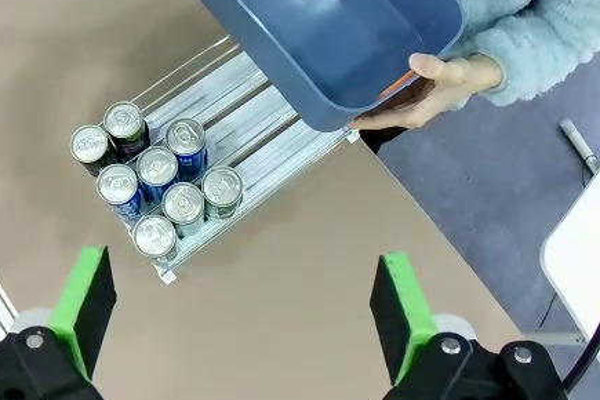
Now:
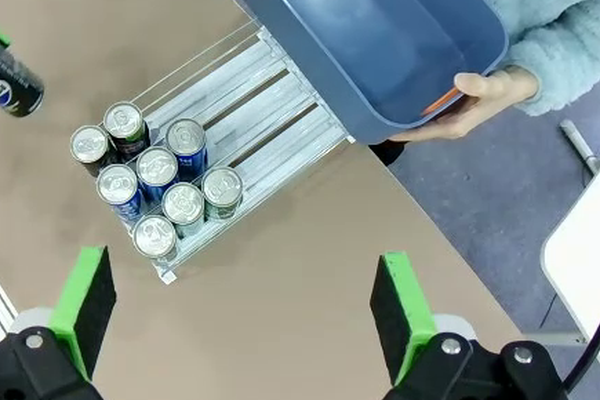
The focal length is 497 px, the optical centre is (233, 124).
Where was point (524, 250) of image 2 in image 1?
[524, 249]
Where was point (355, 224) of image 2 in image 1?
[354, 223]
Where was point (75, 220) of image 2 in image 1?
[75, 219]
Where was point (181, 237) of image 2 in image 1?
[181, 237]
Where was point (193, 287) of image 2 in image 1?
[194, 287]
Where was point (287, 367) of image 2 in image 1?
[287, 366]
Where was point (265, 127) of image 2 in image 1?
[265, 127]
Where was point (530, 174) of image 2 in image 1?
[530, 173]
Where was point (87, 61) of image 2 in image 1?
[87, 61]
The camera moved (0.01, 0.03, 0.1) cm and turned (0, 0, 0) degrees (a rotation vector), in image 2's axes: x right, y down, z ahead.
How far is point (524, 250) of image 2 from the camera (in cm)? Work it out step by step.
Same point in image 1: (524, 249)
Lens distortion: too large to triangulate
Depth ≈ 167.7 cm
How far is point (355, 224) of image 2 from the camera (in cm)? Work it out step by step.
Same point in image 1: (354, 223)
Lens distortion: small
With the camera's turn undone = (354, 223) rotated by (0, 0, 0) degrees = (354, 223)
Disparity in x = 354 − 355 = -1 px, too small to triangulate
Depth ≈ 74.2 cm
